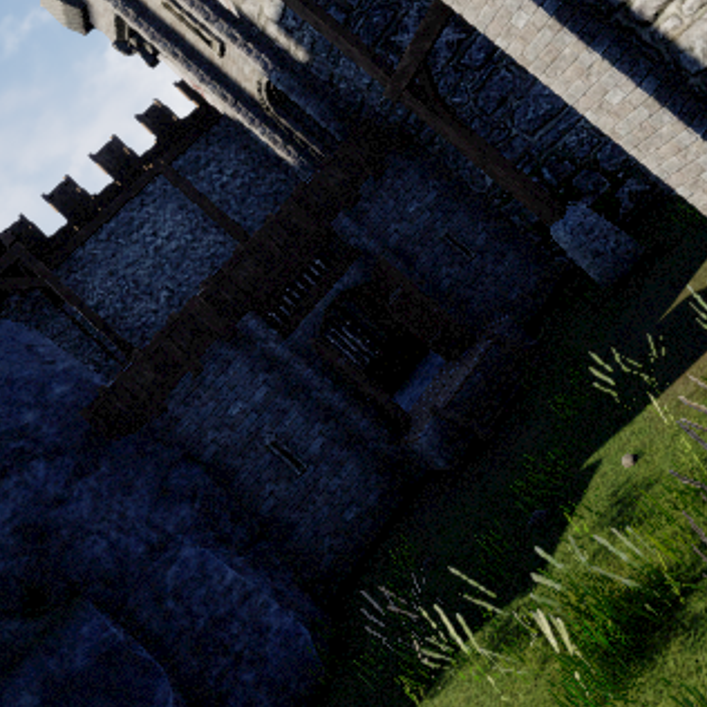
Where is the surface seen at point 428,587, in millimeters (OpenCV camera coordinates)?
(992, 3126, 10751)

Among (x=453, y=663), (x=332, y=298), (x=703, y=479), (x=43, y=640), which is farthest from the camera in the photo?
(x=332, y=298)

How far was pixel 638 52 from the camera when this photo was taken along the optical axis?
27.4 feet

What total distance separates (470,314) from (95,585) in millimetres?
9063

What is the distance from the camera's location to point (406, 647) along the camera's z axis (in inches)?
371

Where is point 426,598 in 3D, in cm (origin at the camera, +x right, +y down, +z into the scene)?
(94, 321, 1055)

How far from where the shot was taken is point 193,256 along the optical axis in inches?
859

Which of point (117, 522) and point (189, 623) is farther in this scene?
point (117, 522)

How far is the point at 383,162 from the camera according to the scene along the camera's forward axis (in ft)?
51.2

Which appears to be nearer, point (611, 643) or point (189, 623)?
point (611, 643)

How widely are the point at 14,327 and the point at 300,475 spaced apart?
7266mm

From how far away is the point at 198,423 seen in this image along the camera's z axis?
14.2m

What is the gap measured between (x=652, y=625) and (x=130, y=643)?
793 centimetres

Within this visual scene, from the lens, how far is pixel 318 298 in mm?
15253

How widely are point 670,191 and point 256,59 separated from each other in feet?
32.6

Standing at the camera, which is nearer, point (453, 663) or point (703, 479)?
point (703, 479)

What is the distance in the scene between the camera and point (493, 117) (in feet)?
49.7

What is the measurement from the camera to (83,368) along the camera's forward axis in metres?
15.1

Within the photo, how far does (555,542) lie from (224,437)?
7.46 m

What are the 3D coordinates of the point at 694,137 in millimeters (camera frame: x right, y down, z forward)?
(4005, -2592, 8399)

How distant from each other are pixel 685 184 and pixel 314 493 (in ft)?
28.9

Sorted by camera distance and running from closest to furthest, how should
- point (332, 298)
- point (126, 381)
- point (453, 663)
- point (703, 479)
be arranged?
point (703, 479) < point (453, 663) < point (126, 381) < point (332, 298)

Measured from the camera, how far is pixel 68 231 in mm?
21935
